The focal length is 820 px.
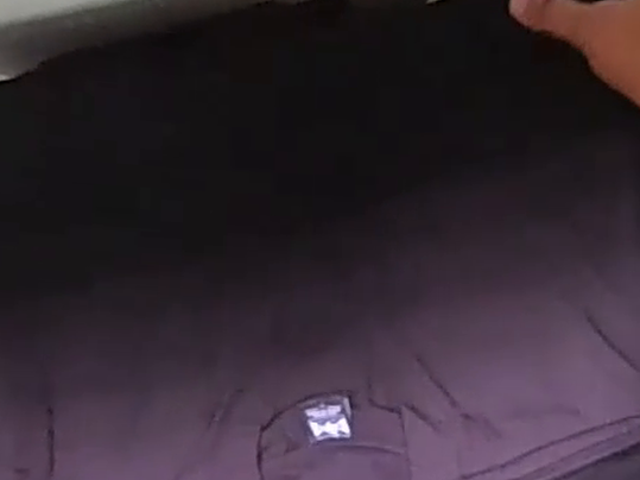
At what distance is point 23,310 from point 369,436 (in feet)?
0.910

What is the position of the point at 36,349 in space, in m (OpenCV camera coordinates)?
(-0.213, 0.083, 0.625)

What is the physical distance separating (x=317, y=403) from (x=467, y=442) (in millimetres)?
110

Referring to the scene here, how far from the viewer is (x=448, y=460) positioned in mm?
554

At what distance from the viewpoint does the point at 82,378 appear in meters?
0.623

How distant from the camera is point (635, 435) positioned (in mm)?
517

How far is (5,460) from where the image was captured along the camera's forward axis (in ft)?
2.014

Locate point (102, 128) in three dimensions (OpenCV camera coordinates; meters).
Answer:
(-0.173, -0.088, 0.663)

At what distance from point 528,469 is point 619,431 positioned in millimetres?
65

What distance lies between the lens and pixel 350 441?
1.900 ft

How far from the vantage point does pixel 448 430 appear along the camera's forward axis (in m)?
0.558

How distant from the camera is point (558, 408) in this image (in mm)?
531

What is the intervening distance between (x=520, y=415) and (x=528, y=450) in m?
0.024

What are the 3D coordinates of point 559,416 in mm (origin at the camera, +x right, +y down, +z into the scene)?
(157, 116, 528)

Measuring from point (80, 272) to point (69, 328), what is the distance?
1.69 inches

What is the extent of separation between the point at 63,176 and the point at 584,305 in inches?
15.84

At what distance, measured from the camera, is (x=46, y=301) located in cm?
62.9

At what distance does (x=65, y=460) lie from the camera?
61.2cm

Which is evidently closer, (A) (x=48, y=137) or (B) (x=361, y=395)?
(B) (x=361, y=395)
